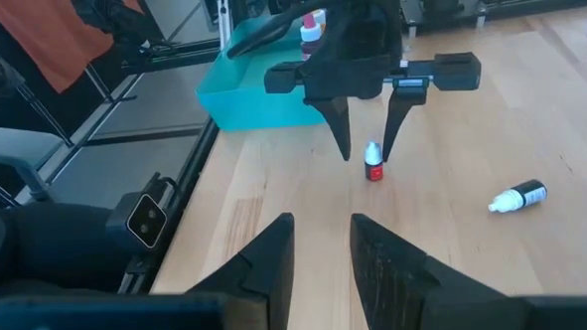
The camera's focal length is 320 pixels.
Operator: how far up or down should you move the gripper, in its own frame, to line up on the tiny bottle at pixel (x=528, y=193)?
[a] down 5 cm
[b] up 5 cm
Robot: [a]
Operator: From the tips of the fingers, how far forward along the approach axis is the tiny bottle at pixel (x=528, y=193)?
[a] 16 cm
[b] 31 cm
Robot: [a]
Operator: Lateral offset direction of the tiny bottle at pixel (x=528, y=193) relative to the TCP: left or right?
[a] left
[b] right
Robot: [b]
